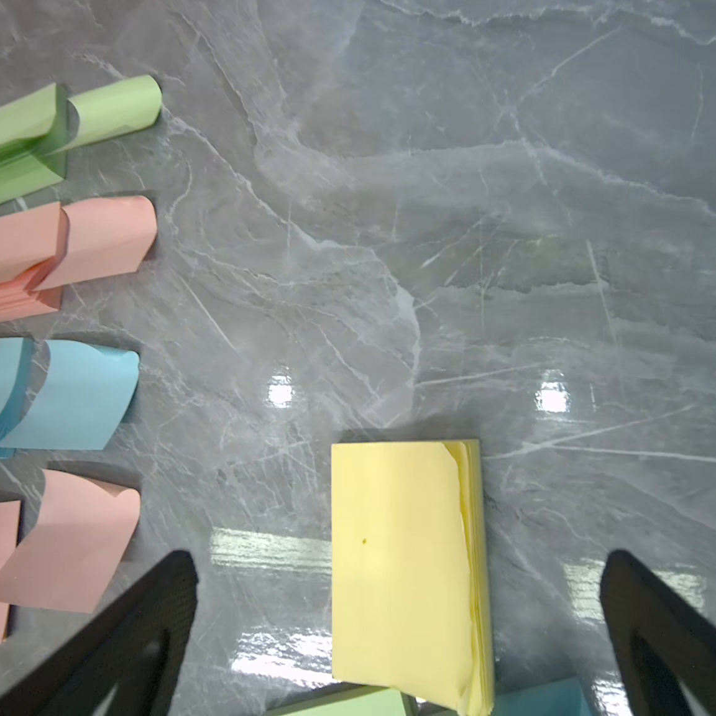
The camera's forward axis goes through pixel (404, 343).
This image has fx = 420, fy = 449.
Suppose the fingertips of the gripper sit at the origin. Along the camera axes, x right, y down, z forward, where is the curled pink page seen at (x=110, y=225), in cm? (-20.4, -12.3, 20.1)
